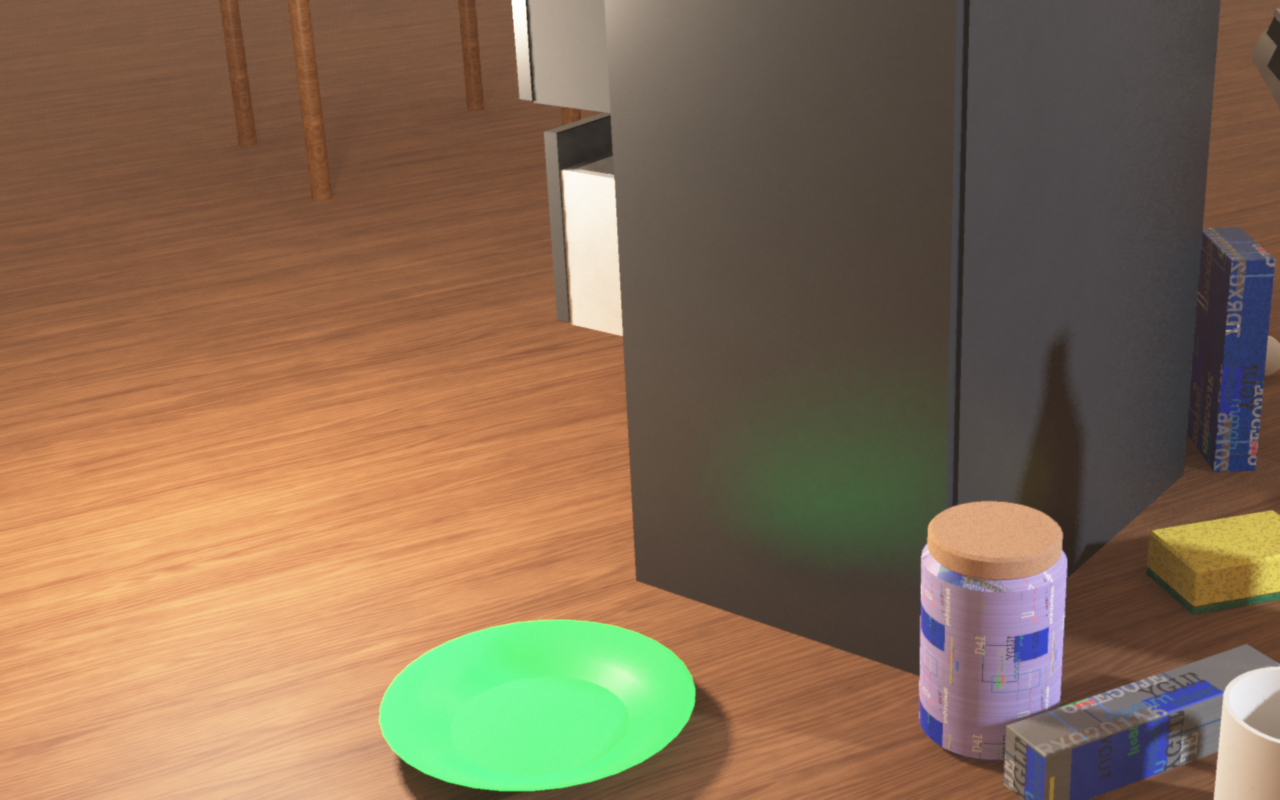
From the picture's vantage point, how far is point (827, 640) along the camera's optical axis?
3.992 feet

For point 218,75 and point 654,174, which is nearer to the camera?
point 654,174

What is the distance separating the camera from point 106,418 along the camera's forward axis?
5.495 feet

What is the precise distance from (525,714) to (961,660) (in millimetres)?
290

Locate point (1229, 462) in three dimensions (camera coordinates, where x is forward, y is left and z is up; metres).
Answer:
(1.443, -0.489, -0.052)

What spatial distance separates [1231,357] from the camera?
4.620 feet

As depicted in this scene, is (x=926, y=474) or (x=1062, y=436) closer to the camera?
(x=926, y=474)

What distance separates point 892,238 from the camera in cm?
107.4

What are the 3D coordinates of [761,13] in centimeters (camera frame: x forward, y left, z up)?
(108.0, -7.5, 24.0)

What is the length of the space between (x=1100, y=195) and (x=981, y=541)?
0.29 m

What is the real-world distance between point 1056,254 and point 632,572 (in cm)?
40.3

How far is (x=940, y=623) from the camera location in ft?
3.46

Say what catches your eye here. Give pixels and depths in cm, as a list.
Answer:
- jar (989, 624): 103.6 cm
- box (1230, 348): 140.5 cm

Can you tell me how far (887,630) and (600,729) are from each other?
0.684ft

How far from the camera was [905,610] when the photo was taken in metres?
1.16

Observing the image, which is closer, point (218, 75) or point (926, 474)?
point (926, 474)

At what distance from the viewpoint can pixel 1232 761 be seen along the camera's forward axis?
3.122 ft

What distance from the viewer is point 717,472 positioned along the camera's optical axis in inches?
48.44
